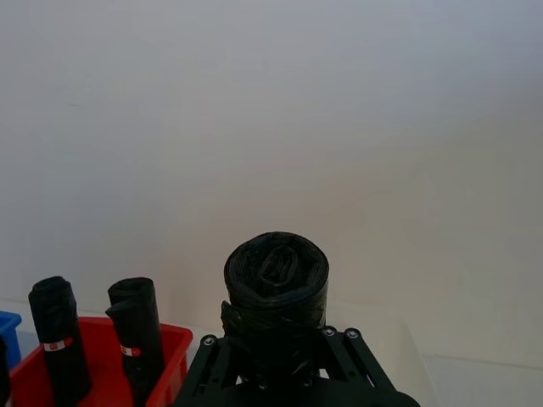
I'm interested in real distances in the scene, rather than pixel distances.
Question: How distant is the point at (43, 174) from the point at (528, 291)?
Answer: 72.6 centimeters

Question: From the camera's point of view, is the point at (280, 12) or the point at (152, 248) farther away?
Answer: the point at (152, 248)

Question: How far is the point at (60, 114) from me, looking through this camera?
Answer: 48.4 centimeters

